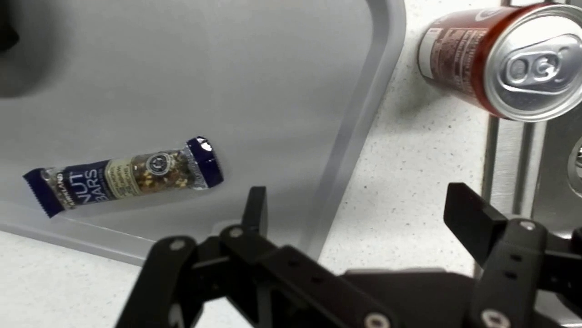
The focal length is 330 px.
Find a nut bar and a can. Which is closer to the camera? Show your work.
Nut bar: at (67, 187), depth ≈ 28.1 cm
Can: at (500, 53), depth ≈ 15.6 cm
Comparison: 15.6 < 28.1
Closer: can
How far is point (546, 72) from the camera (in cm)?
15.7
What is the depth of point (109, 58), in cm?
26.0
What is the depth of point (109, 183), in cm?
27.8
